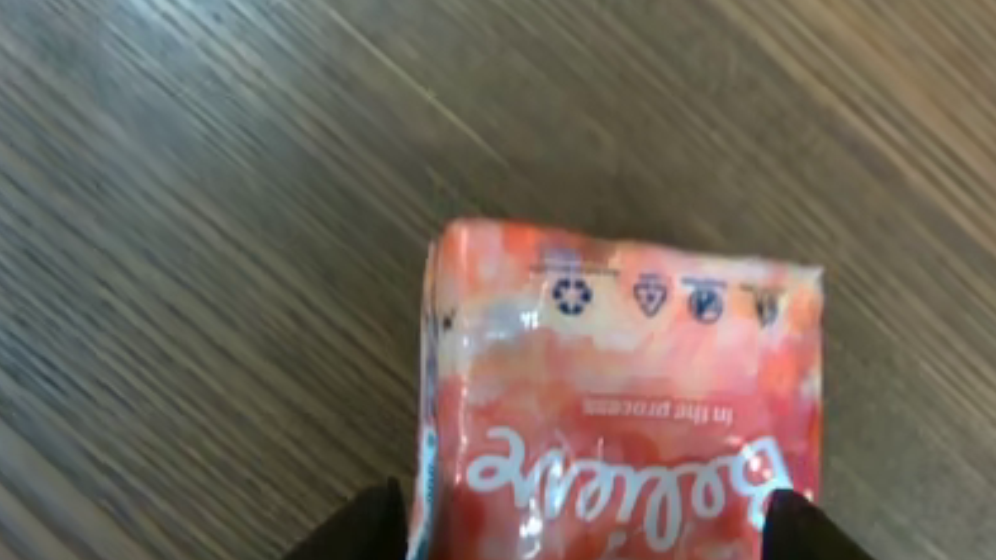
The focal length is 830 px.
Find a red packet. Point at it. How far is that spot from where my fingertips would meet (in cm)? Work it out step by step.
Where the fingertips would meet: pixel (581, 527), depth ≈ 9.5 cm
Red packet: pixel (617, 434), depth ≈ 9.4 cm
Forward = object depth - fingertip depth = 9.4 - 9.5 = -0.1 cm
Right of the fingertips ≈ 0.4 cm
Down from the fingertips ≈ -1.1 cm
Distance = √(forward² + right² + down²) = √((-0.1)² + 0.4² + (-1.1)²) = 1.2 cm
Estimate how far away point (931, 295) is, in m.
0.14
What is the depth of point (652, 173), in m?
0.14
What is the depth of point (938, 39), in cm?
15.0
